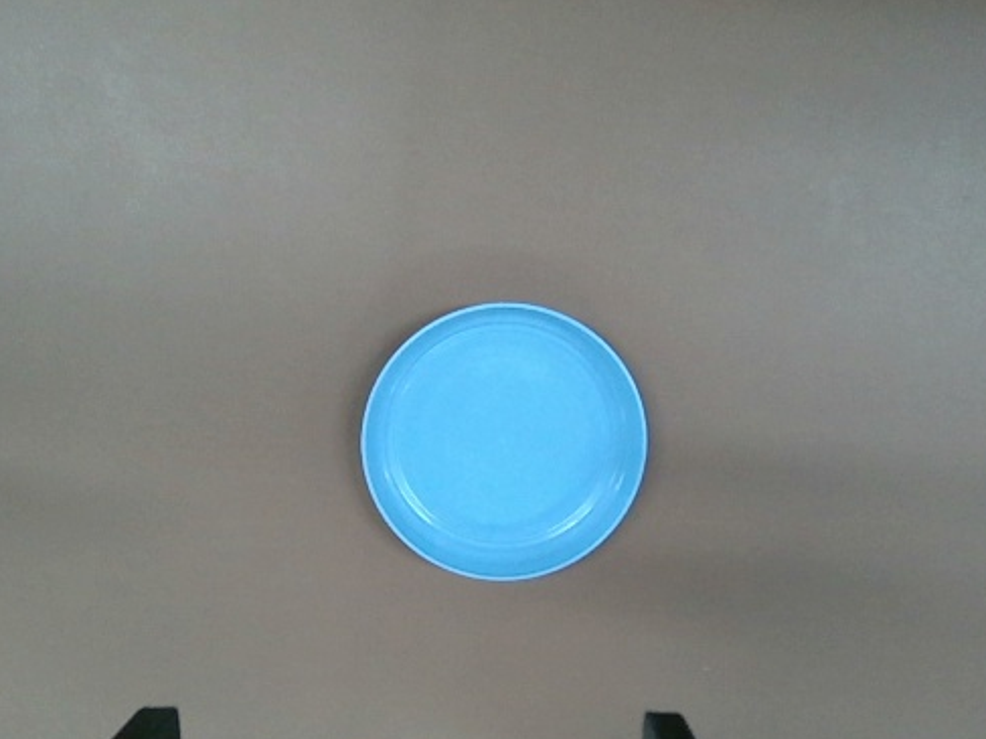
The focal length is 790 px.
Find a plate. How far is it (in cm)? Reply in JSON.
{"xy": [503, 426], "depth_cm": 55.9}
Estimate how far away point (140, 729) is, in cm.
13.7
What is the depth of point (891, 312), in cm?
54.9
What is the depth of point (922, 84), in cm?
51.6
